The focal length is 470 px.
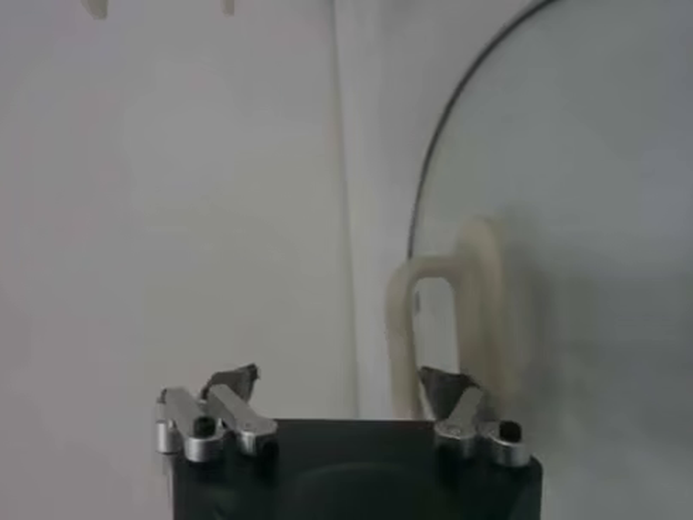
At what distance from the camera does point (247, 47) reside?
19.53 inches

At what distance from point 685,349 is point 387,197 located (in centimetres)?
25.2

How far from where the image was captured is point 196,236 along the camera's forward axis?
48.6 centimetres

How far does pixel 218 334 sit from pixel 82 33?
33.9cm

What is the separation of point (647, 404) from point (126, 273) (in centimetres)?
45.5

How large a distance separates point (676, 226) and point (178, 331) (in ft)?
1.458

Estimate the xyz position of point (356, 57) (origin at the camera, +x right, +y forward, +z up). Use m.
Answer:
(0.008, 0.419, 0.182)

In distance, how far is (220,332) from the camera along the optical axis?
0.491 m

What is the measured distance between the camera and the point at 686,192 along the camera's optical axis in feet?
0.480

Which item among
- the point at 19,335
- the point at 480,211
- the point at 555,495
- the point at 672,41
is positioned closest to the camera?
the point at 672,41

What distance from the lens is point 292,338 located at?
19.97 inches

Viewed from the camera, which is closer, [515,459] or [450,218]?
[515,459]

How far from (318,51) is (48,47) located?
0.906 feet

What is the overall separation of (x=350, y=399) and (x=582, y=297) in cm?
36.8

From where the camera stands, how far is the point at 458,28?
0.834 ft

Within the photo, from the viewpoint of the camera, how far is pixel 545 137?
0.202 meters

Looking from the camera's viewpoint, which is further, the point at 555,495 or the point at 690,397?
the point at 555,495

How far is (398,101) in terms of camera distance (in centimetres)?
33.9

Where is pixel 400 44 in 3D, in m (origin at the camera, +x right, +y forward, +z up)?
(0.037, 0.329, 0.152)

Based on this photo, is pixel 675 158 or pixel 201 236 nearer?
pixel 675 158

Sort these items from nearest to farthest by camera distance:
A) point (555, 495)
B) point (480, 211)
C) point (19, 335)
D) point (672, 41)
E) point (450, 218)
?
point (672, 41)
point (555, 495)
point (480, 211)
point (450, 218)
point (19, 335)

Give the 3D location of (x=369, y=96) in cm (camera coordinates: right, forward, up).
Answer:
(1.9, 40.0, 14.0)

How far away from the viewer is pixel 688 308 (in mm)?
149
